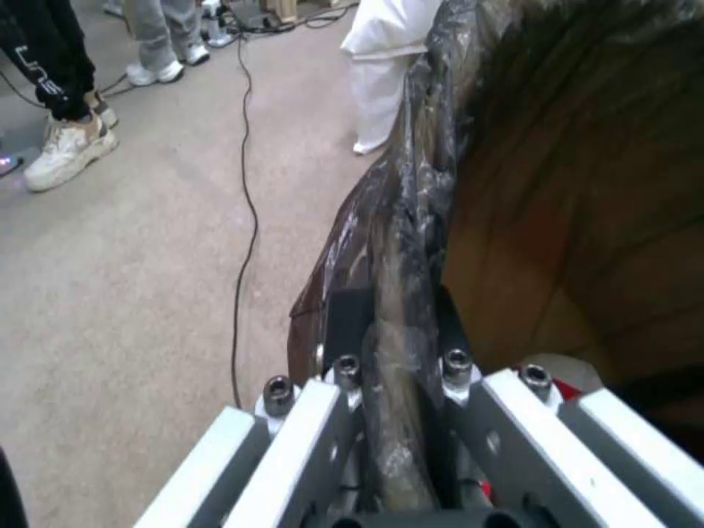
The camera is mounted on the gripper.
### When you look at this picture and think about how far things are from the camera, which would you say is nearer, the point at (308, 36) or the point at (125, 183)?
the point at (125, 183)

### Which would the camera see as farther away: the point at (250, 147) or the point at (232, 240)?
the point at (250, 147)

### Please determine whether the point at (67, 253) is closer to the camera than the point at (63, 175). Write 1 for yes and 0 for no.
1

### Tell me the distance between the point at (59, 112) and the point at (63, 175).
15.3 centimeters

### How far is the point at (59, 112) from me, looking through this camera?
116.5 centimeters

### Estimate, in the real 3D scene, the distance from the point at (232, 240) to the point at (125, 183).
49.6 centimeters

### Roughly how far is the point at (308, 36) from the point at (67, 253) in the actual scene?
130.1 centimeters

